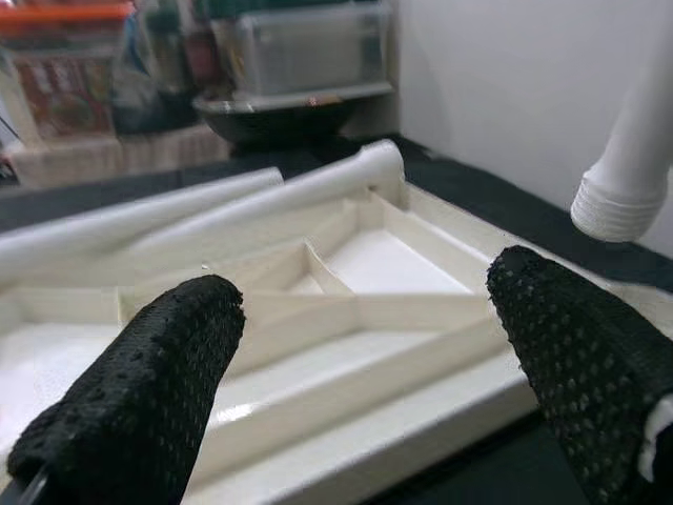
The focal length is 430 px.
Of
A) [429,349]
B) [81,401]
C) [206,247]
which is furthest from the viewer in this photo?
[206,247]

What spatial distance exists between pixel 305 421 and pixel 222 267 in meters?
0.18

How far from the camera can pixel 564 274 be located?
0.271 feet

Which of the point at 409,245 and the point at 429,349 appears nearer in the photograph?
the point at 429,349

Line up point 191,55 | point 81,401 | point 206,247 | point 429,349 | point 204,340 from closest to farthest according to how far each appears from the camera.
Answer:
point 81,401, point 204,340, point 429,349, point 206,247, point 191,55

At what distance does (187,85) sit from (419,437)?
95.6 cm

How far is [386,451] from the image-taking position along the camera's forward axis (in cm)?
19.3

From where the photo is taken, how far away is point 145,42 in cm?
87.2

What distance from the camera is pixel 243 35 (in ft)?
2.15

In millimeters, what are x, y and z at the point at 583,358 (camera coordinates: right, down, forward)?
(40, 17, 69)

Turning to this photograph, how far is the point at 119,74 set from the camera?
86.7 cm

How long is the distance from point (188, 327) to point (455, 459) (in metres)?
0.18

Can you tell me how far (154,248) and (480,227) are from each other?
0.28 meters

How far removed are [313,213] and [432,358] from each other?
0.705 feet

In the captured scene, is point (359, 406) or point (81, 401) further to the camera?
point (359, 406)

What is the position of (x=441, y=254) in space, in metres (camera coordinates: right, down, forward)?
(0.086, 0.000, 0.351)

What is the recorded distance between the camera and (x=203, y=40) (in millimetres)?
935

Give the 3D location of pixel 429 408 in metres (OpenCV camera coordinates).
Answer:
(0.047, 0.076, 0.214)

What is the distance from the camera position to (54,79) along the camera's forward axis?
33.10 inches

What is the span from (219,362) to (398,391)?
155mm

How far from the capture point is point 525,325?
8.6 cm

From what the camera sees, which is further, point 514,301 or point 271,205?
point 271,205

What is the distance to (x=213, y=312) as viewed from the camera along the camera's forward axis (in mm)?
87
